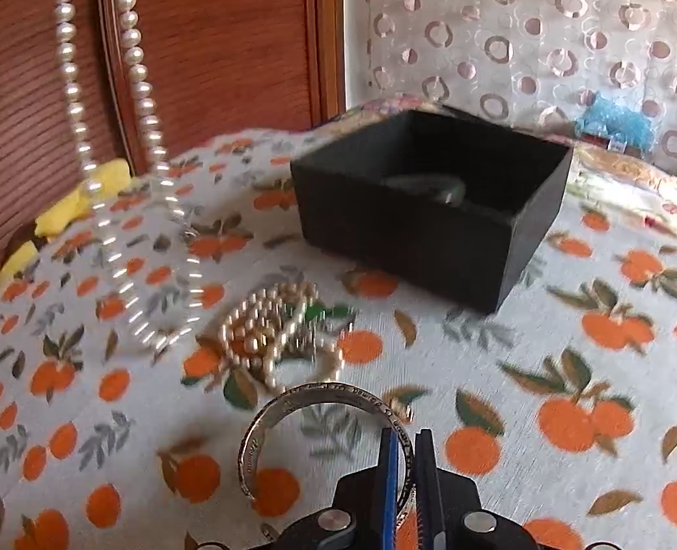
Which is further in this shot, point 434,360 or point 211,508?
point 434,360

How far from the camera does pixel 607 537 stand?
3.75 inches

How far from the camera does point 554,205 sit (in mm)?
223

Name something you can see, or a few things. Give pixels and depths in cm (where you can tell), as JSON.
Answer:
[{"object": "black box", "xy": [428, 237], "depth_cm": 18.5}, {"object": "metal bangle", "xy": [274, 414]}, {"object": "pearl necklace", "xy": [149, 122]}, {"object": "orange-print cloth", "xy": [656, 426], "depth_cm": 12.4}]

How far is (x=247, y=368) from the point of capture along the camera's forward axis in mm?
180

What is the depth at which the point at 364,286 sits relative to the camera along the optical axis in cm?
21.6

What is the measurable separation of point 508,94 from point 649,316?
6.556ft

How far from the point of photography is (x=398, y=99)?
1.442 meters

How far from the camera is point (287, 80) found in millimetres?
1204

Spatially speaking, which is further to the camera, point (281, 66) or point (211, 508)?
point (281, 66)

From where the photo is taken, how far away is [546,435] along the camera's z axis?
0.134 metres

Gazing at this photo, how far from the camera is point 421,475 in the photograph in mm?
90

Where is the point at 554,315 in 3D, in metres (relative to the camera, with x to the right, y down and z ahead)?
(0.110, 0.018, 0.184)

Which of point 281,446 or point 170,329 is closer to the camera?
point 281,446

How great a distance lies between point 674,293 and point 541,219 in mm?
105

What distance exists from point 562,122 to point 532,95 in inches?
7.95

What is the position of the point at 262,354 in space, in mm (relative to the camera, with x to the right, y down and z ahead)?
(-36, 36, 181)
